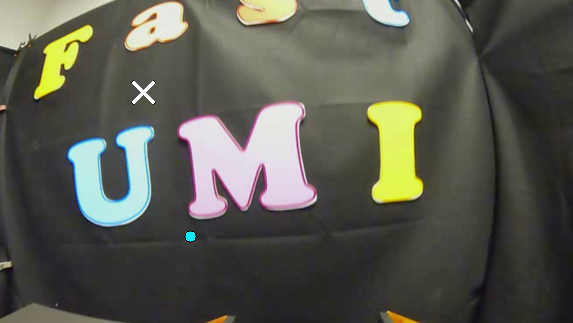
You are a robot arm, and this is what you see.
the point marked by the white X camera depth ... 792 millimetres.
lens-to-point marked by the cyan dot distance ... 740 millimetres.
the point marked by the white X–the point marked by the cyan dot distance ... 522 millimetres.
